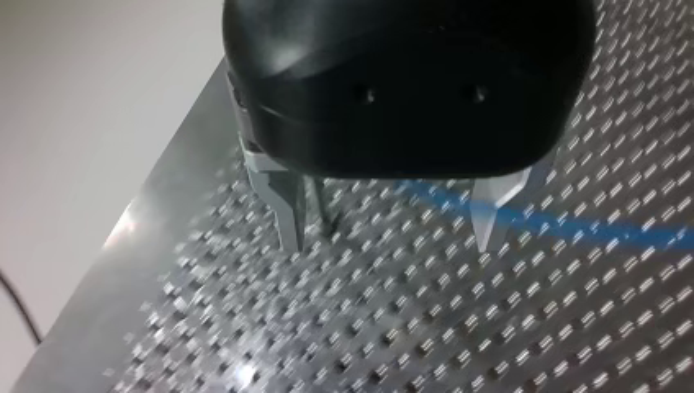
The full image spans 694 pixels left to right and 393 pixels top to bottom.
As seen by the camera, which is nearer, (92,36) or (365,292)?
(365,292)

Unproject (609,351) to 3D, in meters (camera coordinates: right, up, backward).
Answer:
(0.137, -0.074, -0.266)

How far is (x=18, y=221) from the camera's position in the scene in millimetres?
340

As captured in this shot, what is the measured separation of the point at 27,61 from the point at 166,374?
0.317m

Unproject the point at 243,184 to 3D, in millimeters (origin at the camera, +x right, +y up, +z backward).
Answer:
(-75, 19, -340)

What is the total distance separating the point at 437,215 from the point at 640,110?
16.2 cm

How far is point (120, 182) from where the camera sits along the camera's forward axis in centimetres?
35.1

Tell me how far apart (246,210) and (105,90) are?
0.176 meters

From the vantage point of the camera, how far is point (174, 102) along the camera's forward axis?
0.389 m

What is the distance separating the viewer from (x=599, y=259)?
291 millimetres

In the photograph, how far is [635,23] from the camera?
1.266 feet

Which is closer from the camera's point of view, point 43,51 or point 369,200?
point 369,200

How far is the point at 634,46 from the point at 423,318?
10.48 inches

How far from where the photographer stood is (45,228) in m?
0.335

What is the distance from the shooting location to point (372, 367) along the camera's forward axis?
270mm

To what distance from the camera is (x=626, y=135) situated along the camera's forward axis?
332mm

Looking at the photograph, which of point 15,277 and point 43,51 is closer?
point 15,277

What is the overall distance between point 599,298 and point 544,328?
0.122ft

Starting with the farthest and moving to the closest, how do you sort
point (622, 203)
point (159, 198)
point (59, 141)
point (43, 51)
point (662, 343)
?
point (43, 51)
point (59, 141)
point (159, 198)
point (622, 203)
point (662, 343)

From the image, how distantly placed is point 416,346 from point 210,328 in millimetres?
119

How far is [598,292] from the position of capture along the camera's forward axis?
282 millimetres

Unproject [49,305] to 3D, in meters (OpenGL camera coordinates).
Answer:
(-0.185, -0.057, -0.306)

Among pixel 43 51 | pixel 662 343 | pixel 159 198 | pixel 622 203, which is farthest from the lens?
pixel 43 51
